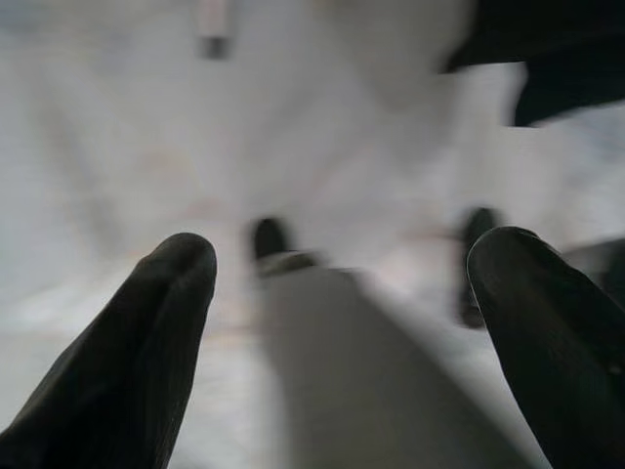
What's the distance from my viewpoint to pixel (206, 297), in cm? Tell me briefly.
Depth: 9.8cm.
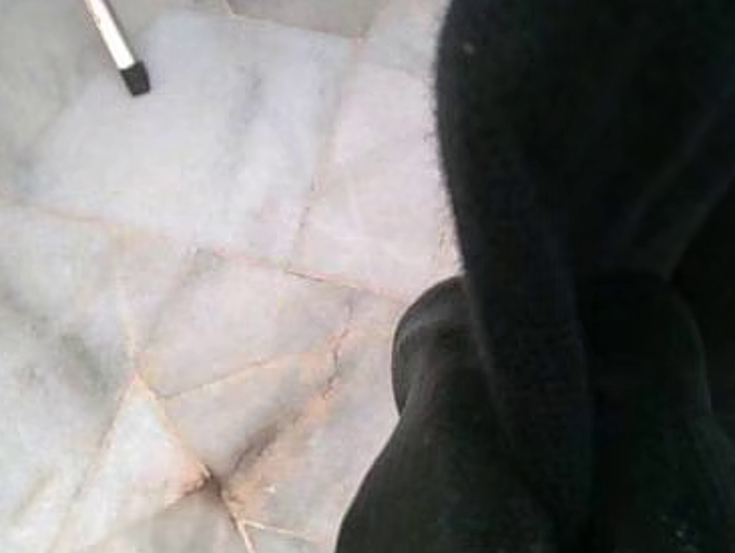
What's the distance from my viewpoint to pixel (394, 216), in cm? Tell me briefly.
Depth: 82.5cm.
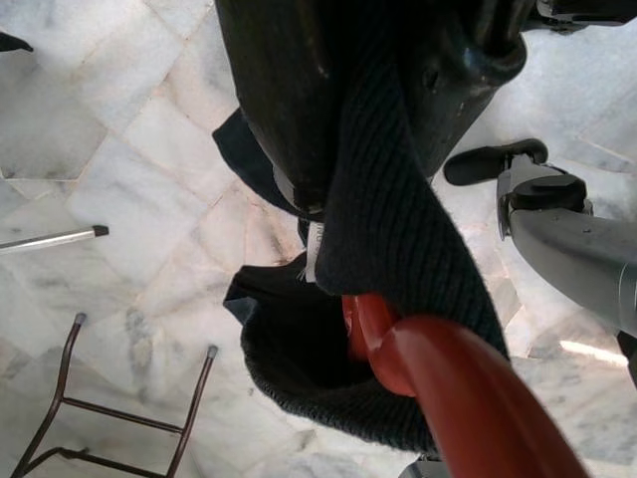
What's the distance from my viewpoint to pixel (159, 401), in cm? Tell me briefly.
Depth: 121.0cm.
